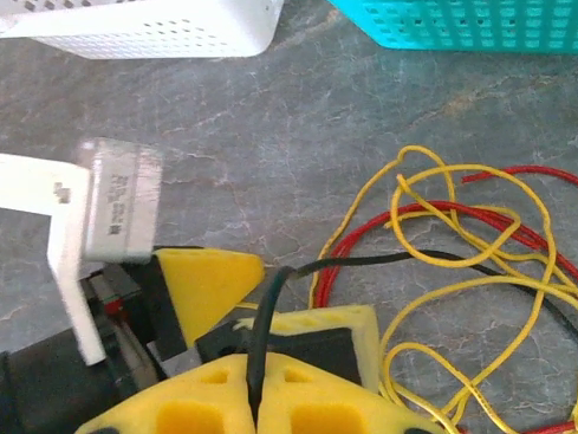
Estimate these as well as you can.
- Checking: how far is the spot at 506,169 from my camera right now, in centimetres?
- 24.9 cm, roughly.
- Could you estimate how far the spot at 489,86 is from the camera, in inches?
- 10.5 in, roughly.
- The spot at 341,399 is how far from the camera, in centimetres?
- Looks like 7.3 cm.
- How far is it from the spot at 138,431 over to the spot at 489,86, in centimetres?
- Just about 26.5 cm.
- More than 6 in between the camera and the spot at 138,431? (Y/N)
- N
